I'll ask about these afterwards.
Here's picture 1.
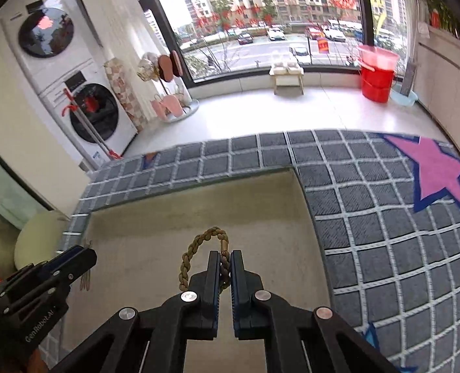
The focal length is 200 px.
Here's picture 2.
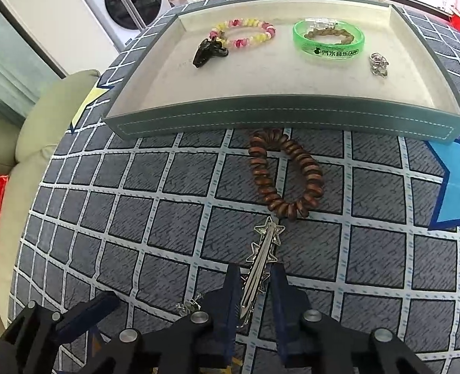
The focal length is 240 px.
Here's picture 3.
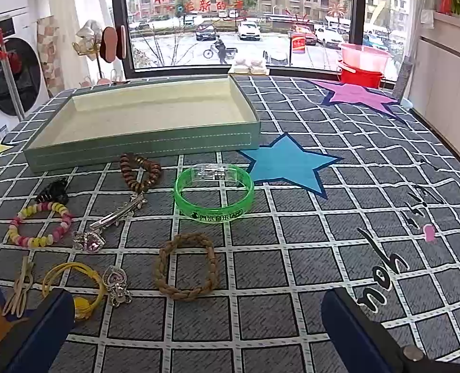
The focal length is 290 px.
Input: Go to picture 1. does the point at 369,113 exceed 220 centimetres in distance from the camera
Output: no
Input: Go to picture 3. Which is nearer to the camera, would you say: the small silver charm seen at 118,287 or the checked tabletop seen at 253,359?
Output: the checked tabletop
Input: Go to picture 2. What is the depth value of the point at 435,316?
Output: 8.1 centimetres
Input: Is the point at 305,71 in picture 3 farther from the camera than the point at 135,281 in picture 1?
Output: yes
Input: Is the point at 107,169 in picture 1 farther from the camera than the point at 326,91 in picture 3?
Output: no
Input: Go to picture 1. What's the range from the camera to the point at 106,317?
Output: 16.3 centimetres
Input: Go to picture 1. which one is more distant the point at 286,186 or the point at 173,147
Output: the point at 173,147
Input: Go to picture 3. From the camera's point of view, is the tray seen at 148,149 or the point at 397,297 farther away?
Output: the tray seen at 148,149
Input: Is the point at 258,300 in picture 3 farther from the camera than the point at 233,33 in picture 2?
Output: no
